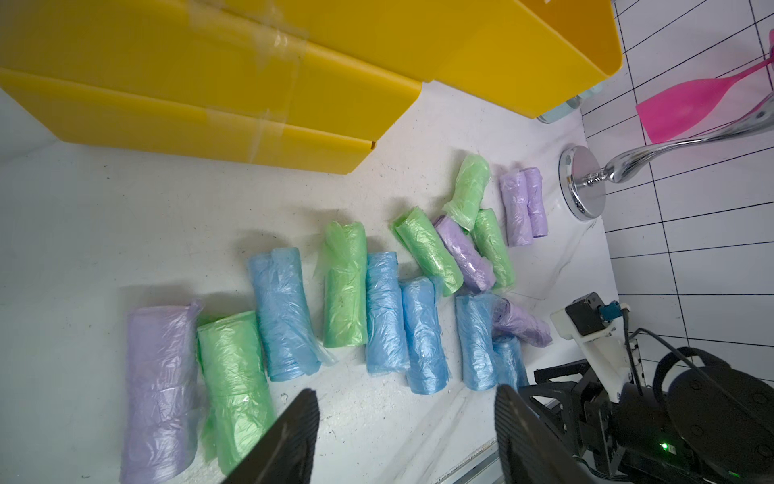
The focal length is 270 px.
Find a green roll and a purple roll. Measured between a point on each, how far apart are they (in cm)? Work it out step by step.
Green roll: pixel (412, 227), depth ≈ 29.8 cm
Purple roll: pixel (479, 279), depth ≈ 34.2 cm
Offset in the image plane ≈ 10.4 cm
Depth offset = 34.2 - 29.8 = 4.4 cm
Distance = √(offset in the image plane² + depth offset²) = √(10.4² + 4.4²) = 11.3 cm
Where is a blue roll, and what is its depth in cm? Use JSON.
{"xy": [385, 348], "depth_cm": 26.2}
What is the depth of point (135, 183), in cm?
20.3
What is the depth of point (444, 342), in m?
0.337
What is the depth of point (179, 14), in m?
0.109
